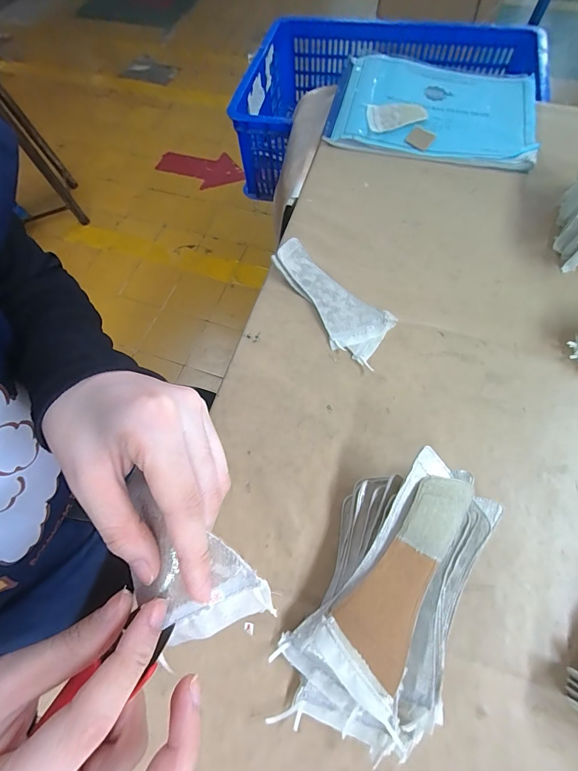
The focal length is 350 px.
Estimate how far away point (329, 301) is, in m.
0.39
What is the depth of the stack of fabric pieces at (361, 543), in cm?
25.8
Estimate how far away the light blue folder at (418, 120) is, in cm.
52.0
